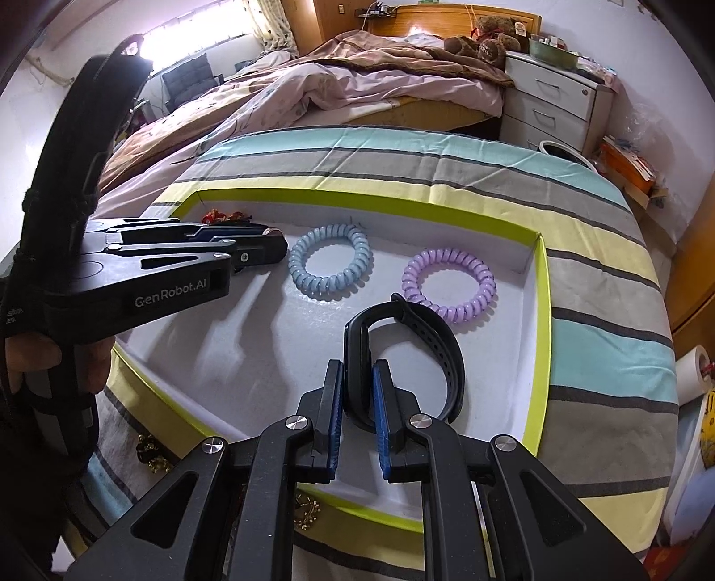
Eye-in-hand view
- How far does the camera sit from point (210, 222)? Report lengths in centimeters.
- Its depth is about 19.0 cm.
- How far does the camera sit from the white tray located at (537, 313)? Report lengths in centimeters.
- Its depth is about 11.1 cm.
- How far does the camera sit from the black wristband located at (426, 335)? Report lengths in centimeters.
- Its depth is about 13.0 cm.
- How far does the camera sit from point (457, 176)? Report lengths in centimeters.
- Its depth is about 21.1 cm.
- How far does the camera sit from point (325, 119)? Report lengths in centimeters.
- Its depth is about 64.8 cm.
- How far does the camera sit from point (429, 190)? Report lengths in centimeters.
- Its depth is about 20.5 cm.
